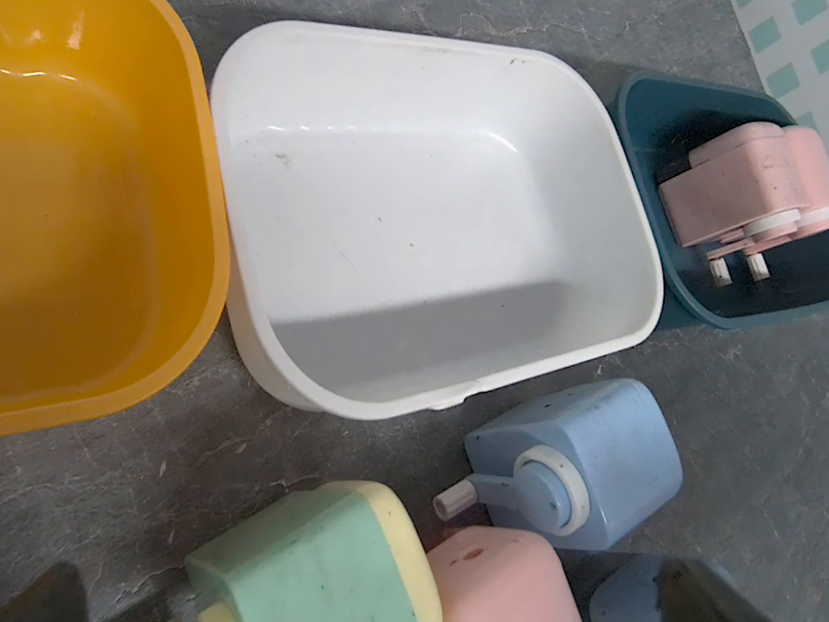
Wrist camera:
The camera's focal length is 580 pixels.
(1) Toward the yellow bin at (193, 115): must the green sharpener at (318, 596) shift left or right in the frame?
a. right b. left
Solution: b. left
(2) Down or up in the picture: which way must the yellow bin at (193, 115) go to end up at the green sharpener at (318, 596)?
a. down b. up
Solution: a. down
